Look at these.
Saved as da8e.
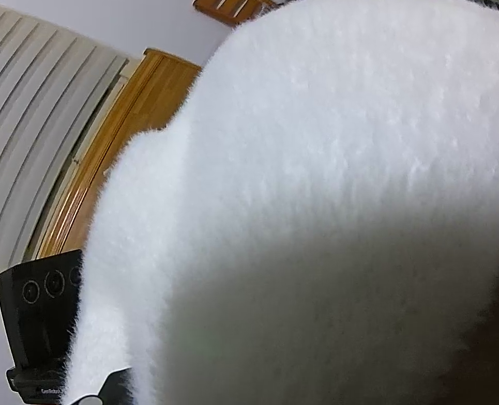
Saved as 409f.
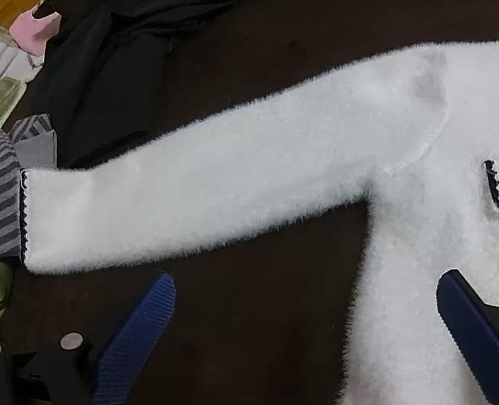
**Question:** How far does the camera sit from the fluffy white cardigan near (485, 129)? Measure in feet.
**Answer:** 0.7

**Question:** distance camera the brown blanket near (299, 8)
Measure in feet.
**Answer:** 1.5

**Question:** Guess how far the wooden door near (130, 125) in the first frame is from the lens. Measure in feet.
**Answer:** 4.3

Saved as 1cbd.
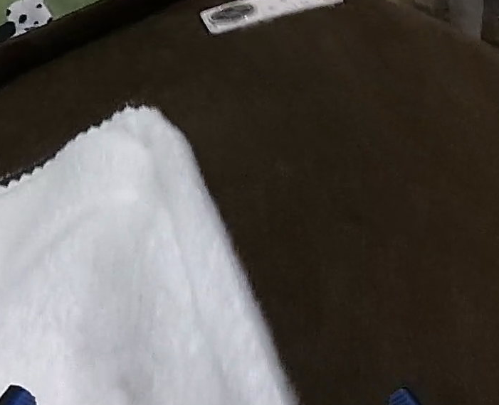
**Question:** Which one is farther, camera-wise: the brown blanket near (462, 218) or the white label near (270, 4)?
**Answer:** white label

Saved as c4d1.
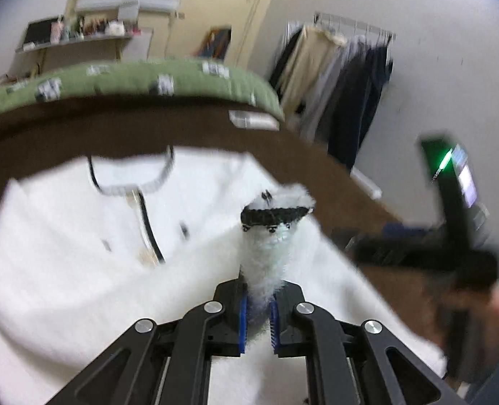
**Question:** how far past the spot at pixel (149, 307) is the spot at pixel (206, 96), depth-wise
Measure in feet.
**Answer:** 1.7

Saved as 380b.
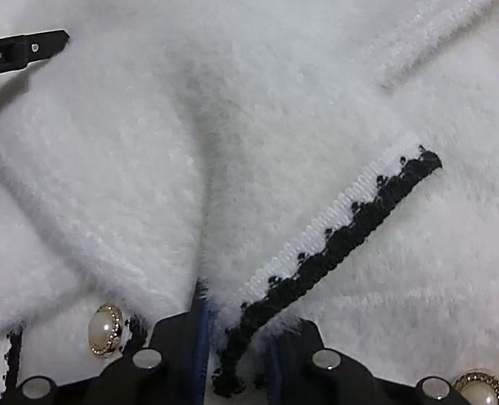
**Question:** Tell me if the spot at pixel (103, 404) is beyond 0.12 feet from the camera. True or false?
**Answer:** True.

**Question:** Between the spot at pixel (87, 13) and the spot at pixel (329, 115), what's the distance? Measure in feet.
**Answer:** 0.6

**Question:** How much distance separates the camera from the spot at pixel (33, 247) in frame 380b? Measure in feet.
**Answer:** 0.5

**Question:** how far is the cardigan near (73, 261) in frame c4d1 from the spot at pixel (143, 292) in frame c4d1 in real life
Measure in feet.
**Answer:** 0.3

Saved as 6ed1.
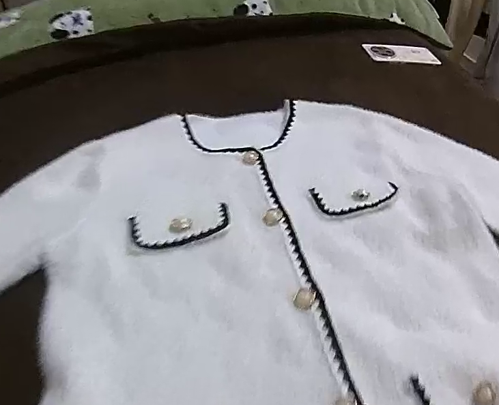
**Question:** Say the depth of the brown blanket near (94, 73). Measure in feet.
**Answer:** 2.5

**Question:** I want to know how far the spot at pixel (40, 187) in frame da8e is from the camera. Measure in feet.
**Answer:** 3.9

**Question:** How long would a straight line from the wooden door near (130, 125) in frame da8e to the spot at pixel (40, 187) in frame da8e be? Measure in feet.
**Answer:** 1.6

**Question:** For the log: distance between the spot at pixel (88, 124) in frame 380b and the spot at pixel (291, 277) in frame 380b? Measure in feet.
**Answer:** 0.4

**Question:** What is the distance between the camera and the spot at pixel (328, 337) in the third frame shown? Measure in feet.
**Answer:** 0.6

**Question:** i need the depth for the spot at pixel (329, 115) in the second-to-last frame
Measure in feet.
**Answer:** 0.4

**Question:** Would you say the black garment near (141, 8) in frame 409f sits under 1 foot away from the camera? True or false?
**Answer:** False.

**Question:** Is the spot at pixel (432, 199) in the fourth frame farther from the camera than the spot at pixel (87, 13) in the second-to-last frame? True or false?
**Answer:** True.

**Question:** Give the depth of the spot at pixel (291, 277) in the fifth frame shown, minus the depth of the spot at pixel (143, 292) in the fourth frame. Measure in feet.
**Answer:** -0.3

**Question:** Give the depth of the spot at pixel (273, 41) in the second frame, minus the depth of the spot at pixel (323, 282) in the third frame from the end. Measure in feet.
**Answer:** 0.5

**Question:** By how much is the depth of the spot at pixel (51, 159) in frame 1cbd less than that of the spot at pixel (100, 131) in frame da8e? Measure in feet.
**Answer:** 3.2

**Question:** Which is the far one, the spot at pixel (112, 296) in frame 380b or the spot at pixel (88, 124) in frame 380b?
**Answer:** spot at pixel (88, 124) in frame 380b

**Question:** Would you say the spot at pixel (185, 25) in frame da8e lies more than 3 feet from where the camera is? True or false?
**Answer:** True.

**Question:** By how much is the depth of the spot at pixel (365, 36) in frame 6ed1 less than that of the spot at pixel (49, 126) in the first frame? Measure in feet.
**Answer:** 1.1

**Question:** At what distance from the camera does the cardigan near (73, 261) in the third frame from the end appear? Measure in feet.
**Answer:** 0.6

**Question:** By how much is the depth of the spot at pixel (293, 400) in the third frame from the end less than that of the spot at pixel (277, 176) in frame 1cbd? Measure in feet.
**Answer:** 0.5

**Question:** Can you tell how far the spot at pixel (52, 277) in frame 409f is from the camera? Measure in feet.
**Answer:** 1.0

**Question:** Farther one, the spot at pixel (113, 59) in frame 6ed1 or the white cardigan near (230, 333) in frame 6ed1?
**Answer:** spot at pixel (113, 59) in frame 6ed1

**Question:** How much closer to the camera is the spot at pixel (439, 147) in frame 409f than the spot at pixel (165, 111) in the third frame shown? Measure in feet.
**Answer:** 0.4

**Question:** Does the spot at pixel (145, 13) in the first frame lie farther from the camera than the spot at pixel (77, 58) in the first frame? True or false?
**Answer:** True.

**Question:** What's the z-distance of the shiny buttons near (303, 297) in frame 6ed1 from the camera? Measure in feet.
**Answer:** 1.2

